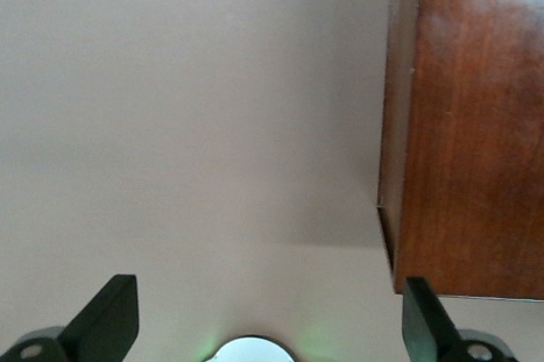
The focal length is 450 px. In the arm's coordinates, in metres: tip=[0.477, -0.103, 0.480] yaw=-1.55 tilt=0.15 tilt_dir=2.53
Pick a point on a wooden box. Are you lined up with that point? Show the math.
Wooden box: pixel (523, 154)
Going straight down, the gripper lands at: (320, 103)
Error right in the picture ≈ 0.197 m
Error up in the picture ≈ -0.017 m
Picture right, in the arm's axes = (cos(yaw), sin(yaw)) = (cos(-1.55), sin(-1.55)) = (0.021, -1.000)
Picture up, in the arm's axes = (-sin(yaw), cos(yaw)) = (1.000, 0.021)
Move = error right × picture right + error up × picture up = 0.197 × (0.021, -1.000) + (-0.017) × (1.000, 0.021) = (-0.013, -0.197) m
Goal = tip + move = (0.477, -0.103) + (-0.013, -0.197) = (0.464, -0.300) m
Length of the move = √((-0.013)² + (-0.197)²) = 0.197 m
Lined up (within 0.02 m)? 0.197 ≥ 0.02, so no
